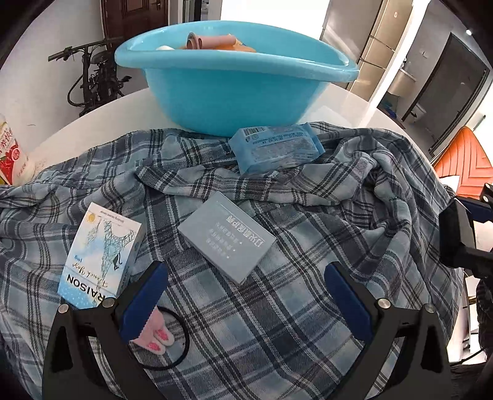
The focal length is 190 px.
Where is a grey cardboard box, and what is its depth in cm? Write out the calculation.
Position in the image: (226, 236)
Endpoints: (195, 211), (258, 262)
Size in pixels = √((258 − 195)² + (262 − 211)²) = 81 px
True size ≈ 6.3 cm
Distance = focal length × true size ÷ size in pixels = 190 × 6.3 ÷ 81 = 14.8 cm
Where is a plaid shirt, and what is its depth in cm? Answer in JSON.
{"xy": [365, 206], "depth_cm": 19.1}
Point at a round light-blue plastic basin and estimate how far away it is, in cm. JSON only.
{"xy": [213, 92], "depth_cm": 13.7}
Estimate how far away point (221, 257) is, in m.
0.13
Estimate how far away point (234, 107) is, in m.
0.15
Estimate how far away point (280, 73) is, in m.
0.10
